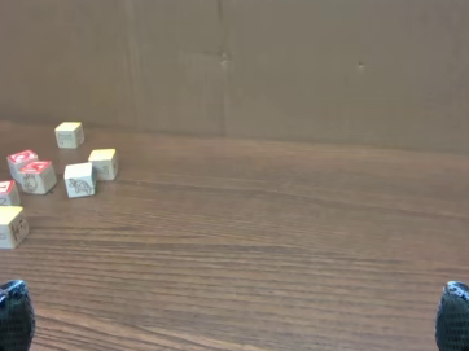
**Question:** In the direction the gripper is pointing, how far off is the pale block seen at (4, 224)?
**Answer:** around 10.3 inches

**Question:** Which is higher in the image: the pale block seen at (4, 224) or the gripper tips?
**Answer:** the pale block seen at (4, 224)

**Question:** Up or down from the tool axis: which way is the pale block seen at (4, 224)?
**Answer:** down

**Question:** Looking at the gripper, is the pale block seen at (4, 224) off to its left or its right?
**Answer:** left

